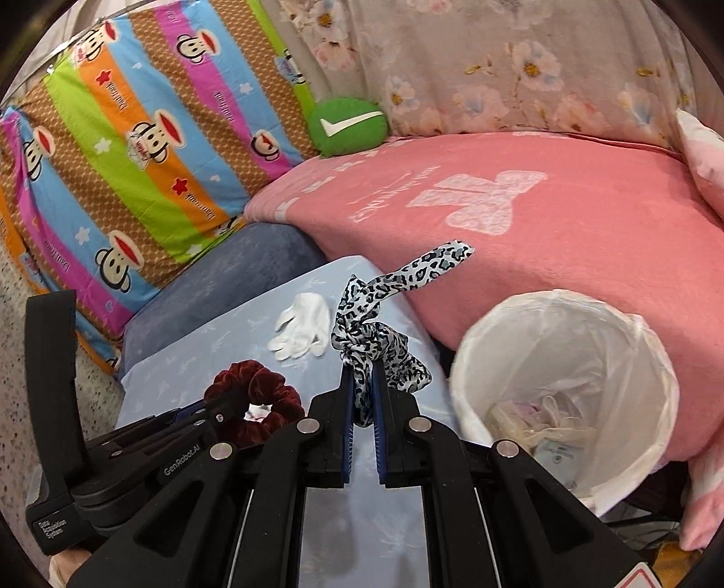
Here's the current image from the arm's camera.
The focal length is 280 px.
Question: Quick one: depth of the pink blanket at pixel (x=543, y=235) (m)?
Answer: 0.322 meters

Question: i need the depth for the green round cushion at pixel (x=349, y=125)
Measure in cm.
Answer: 102.7 centimeters

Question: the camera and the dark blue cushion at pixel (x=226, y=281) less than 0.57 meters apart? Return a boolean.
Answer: false

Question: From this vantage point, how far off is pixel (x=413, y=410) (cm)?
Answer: 8.9 centimeters

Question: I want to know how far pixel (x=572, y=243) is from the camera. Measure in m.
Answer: 0.293 meters

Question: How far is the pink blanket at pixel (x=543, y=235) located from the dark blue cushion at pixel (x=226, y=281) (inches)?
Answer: 29.5 inches

